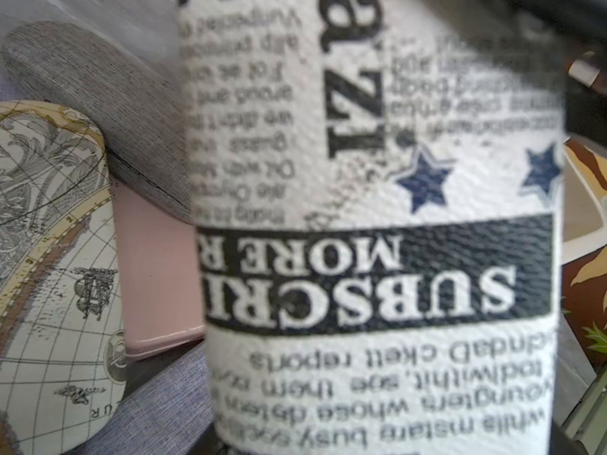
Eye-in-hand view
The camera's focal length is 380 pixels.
the surface at (602, 388) depth estimate (mm) = 493
the surface at (170, 250) depth estimate (mm) = 268
the surface at (110, 100) depth estimate (mm) = 253
the surface at (164, 191) depth estimate (mm) = 260
the surface at (70, 133) depth estimate (mm) = 226
the surface at (140, 346) depth estimate (mm) = 241
